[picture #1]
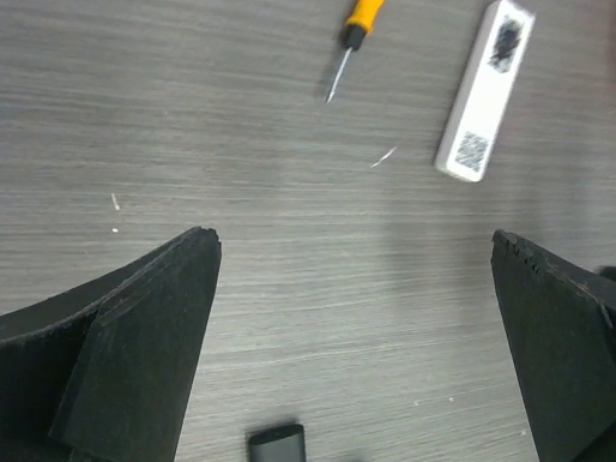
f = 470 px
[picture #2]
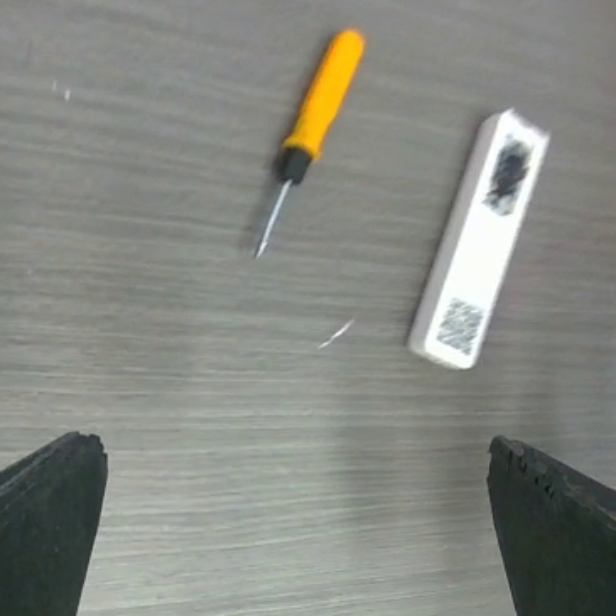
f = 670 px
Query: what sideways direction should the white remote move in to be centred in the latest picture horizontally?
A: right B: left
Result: B: left
